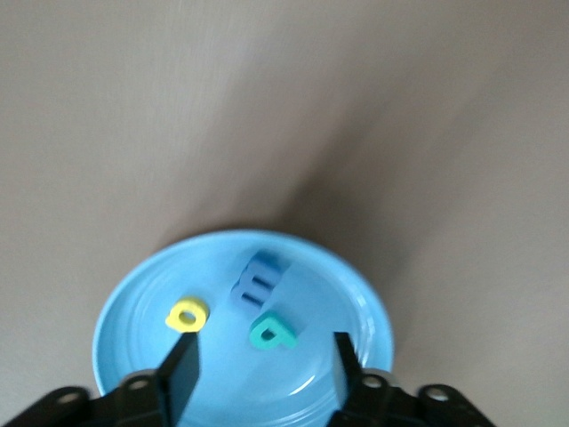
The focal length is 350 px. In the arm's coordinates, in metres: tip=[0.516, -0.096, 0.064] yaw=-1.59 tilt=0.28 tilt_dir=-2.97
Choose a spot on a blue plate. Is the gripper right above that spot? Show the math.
Blue plate: at (134, 294)
Spot straight below the gripper: (265, 280)
Error right in the image: about -0.084 m
Error up in the image: about -0.006 m
Image right, in the arm's axes = (cos(yaw), sin(yaw)) = (cos(-1.59), sin(-1.59)) = (-0.019, -1.000)
Image up, in the arm's axes = (-sin(yaw), cos(yaw)) = (1.000, -0.019)
Move = error right * image right + error up * image up = -0.084 * (-0.019, -1.000) + (-0.006) * (1.000, -0.019) = (-0.004, 0.084) m
Goal = tip + move = (0.516, -0.096) + (-0.004, 0.084) = (0.512, -0.012) m
Length of the move = sqrt((-0.004)^2 + 0.084^2) = 0.084 m
Lined up (within 0.02 m)? 0.084 >= 0.02, so no
